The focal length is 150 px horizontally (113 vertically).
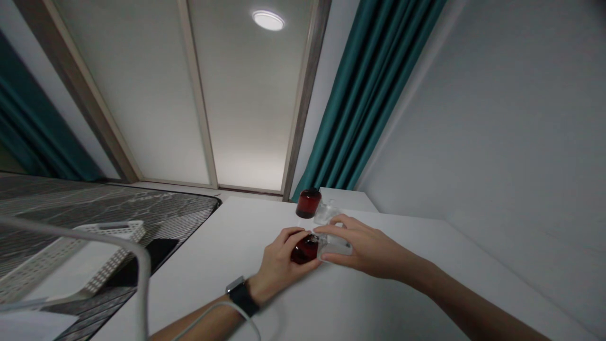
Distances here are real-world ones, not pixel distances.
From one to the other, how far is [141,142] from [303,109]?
64.72 inches

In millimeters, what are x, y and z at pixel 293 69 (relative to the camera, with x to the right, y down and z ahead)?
(-64, -978, 1056)

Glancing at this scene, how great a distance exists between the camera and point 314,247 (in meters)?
0.289

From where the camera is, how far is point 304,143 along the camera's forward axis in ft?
4.000

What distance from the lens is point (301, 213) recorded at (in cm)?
53.8

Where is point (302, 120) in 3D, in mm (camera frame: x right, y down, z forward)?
(-4, -528, 1127)

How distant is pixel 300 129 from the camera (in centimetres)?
118.3

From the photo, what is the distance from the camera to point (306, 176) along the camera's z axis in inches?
53.18

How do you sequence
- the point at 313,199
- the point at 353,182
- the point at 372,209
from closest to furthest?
the point at 313,199 < the point at 372,209 < the point at 353,182

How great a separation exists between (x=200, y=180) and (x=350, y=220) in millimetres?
1992

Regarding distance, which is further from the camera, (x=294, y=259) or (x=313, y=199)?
(x=313, y=199)

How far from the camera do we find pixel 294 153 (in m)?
1.312

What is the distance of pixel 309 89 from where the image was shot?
100.9 centimetres

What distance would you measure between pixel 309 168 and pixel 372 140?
566 millimetres

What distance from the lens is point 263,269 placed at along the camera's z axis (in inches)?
10.95

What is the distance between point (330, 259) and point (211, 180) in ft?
6.275

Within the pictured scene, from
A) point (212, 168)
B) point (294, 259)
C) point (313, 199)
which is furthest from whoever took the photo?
point (212, 168)

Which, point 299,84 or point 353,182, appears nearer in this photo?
point 299,84

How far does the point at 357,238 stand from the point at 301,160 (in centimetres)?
112.1

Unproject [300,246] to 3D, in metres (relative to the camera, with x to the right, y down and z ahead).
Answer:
(-0.003, 0.189, 0.287)

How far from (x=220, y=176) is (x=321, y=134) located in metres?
1.317

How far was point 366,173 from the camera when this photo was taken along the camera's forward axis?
141.8 cm
